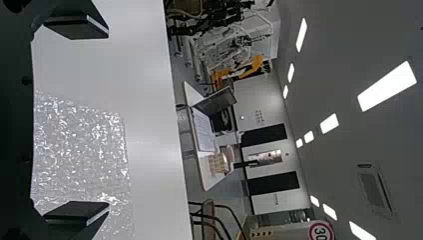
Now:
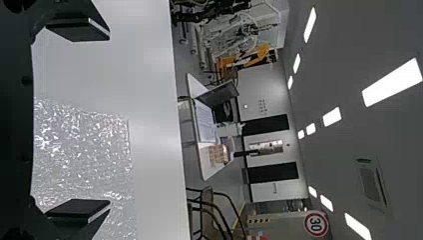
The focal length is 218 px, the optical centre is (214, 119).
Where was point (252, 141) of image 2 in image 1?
[251, 152]
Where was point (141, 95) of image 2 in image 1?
[137, 96]
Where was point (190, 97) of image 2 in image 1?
[187, 105]
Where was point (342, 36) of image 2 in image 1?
[334, 44]
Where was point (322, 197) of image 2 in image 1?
[325, 206]
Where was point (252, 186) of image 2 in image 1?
[253, 198]
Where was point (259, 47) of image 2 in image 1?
[253, 58]
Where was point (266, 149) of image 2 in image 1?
[265, 159]
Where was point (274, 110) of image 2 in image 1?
[271, 120]
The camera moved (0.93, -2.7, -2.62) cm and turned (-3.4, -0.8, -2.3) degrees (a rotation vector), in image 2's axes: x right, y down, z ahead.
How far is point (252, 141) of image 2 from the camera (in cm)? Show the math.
Match in image 1: (251, 152)
Lens distortion: small
With the camera's turn undone = (251, 152) rotated by (3.4, 0.8, 2.3) degrees = (253, 140)
Shift in x = 253 - 252 = 1 px, too small to triangulate
Depth by eye: about 972.0 cm
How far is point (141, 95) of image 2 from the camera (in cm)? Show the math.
Match in image 1: (137, 96)
Lens distortion: small
With the camera's turn undone = (137, 96) rotated by (3.4, 0.8, 2.3) degrees = (141, 80)
Shift in y = 80 - 95 = -15 px
Pixels from centre = 80 - 119 = -39 px
Depth = (focal length * move down - pixels from centre * move ahead) / shift = (218 * (-2.7) - (-39) * (-2.62)) / (-15) = (-588.6 - 102.18) / (-15) = -690.78 / (-15) = 46.1 cm
